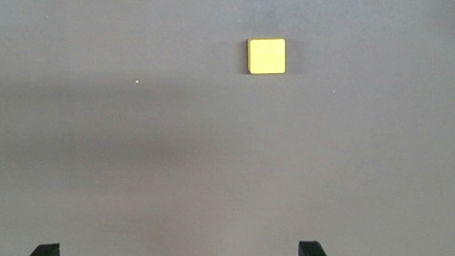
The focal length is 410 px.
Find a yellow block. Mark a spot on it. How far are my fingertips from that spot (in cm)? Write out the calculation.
Where the fingertips would meet: at (180, 250), depth ≈ 16.4 cm
Yellow block: at (265, 51), depth ≈ 58.3 cm
Ahead = object depth - fingertip depth = 58.3 - 16.4 = 41.9 cm
Right of the fingertips ≈ 9.5 cm
Down from the fingertips ≈ -13.4 cm
Total distance = √(ahead² + right² + down²) = √(41.9² + 9.5² + (-13.4)²) = 45.0 cm
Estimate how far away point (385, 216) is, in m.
0.671
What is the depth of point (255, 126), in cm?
65.2
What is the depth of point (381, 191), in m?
0.663
